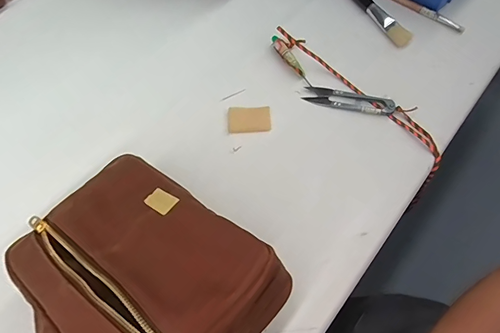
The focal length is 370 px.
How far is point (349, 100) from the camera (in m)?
0.41
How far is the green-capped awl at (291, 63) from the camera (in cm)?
44.5
